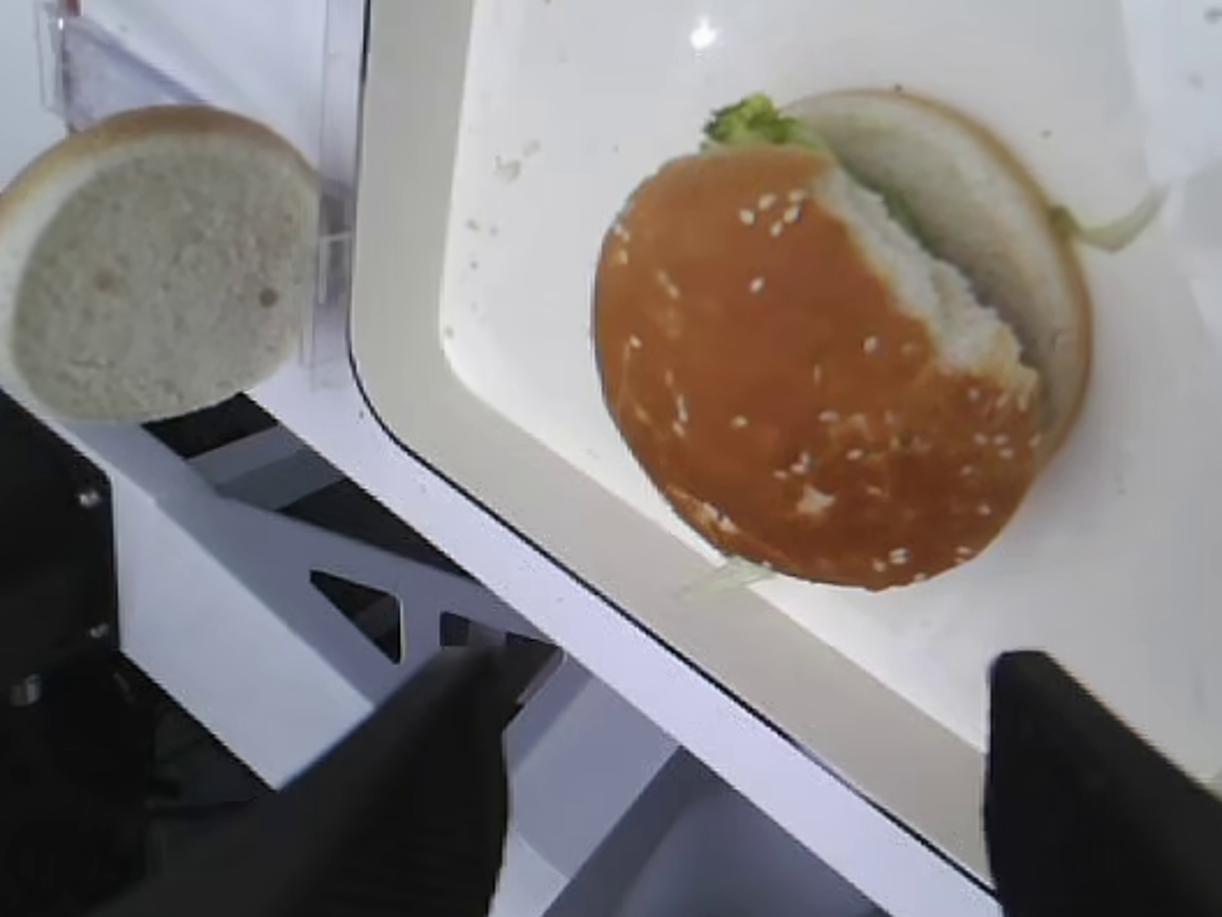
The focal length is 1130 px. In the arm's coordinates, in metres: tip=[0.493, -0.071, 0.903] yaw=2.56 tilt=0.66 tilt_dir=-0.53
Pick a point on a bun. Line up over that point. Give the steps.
Bun: pixel (156, 235)
Where the gripper would land: (1154, 393)
Error right in the image ~ -0.236 m
Error up in the image ~ 0.005 m
Image right, in the arm's axes = (cos(yaw), sin(yaw)) = (cos(2.56), sin(2.56)) = (-0.836, 0.549)
Image up, in the arm's axes = (-sin(yaw), cos(yaw)) = (-0.549, -0.836)
Move = error right * image right + error up * image up = -0.236 * (-0.836, 0.549) + 0.005 * (-0.549, -0.836) = (0.195, -0.134) m
Target = tip + move = (0.493, -0.071) + (0.195, -0.134) = (0.688, -0.205) m
Distance to move = sqrt(0.195**2 + (-0.134)**2) = 0.237 m
Lined up before moving (within 0.02 m)? 0.237 >= 0.02, so no
